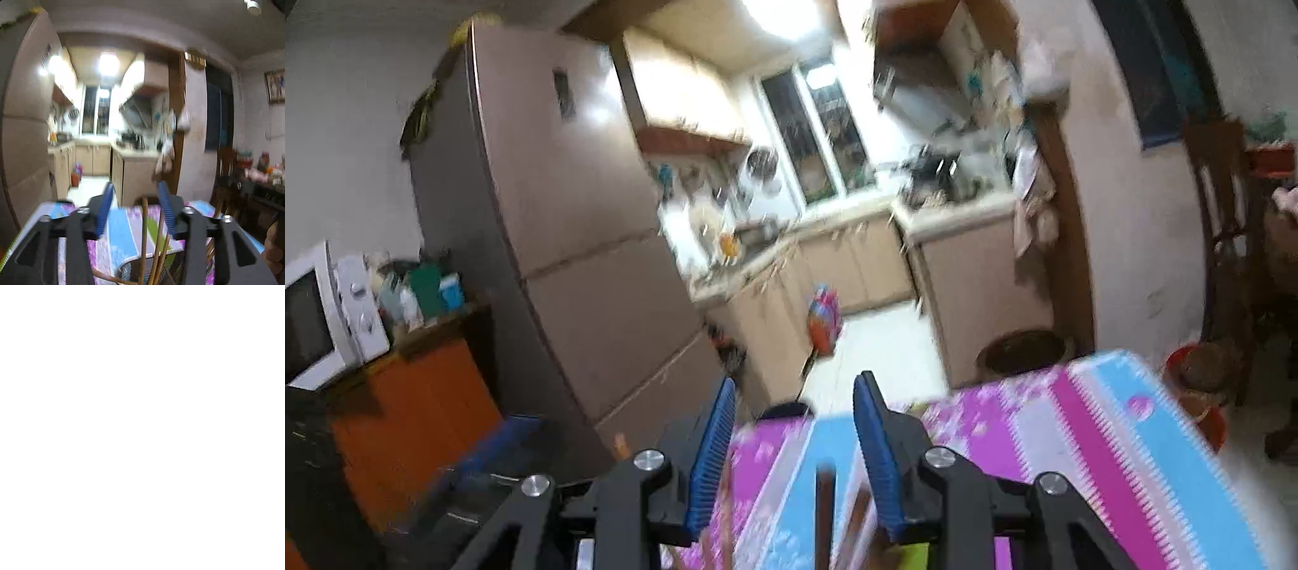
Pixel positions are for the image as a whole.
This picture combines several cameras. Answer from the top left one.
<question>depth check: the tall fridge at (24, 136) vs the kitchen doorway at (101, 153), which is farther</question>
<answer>kitchen doorway</answer>
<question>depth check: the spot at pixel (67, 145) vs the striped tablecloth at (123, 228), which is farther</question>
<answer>spot at pixel (67, 145)</answer>
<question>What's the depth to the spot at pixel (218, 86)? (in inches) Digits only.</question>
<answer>67.5</answer>
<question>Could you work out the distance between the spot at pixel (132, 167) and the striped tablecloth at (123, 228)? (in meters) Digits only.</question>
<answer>1.160</answer>
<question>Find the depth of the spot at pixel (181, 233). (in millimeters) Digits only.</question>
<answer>60</answer>
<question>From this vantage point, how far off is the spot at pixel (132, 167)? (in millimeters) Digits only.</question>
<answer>1555</answer>
